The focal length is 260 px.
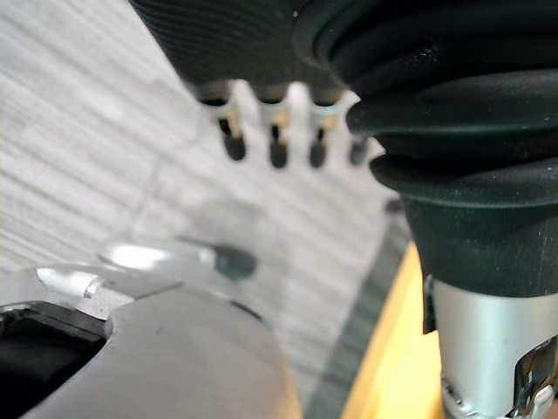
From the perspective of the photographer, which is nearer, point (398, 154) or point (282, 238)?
point (398, 154)

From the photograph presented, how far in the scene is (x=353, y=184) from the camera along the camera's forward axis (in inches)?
27.90

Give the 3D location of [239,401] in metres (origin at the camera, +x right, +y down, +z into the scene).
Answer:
(-0.017, 0.067, 0.098)

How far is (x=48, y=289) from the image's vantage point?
0.538 ft

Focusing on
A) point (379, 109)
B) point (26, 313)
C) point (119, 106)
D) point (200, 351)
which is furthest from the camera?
point (119, 106)

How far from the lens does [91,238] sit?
1.614 feet

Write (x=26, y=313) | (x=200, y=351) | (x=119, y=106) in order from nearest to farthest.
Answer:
(x=200, y=351)
(x=26, y=313)
(x=119, y=106)

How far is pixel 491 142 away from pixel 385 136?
0.023 metres

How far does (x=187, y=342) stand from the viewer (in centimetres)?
11.4

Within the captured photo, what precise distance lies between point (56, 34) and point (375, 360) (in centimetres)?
83.9

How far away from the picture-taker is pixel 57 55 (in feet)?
1.584

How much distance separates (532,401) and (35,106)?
0.713 m

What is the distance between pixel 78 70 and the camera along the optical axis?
494 millimetres

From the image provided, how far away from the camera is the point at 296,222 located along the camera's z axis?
64.0 centimetres

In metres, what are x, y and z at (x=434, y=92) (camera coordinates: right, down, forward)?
(0.029, -0.024, 0.051)

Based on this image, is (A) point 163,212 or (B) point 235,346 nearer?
(B) point 235,346

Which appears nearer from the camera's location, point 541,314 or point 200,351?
point 541,314

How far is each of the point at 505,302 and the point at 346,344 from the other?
678 mm

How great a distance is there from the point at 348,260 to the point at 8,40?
0.815 m

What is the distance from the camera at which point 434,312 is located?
95 mm

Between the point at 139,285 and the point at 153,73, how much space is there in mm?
521

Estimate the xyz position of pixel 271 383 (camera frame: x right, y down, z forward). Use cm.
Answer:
(-0.6, 7.3, 11.8)

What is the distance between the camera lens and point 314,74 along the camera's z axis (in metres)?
0.088
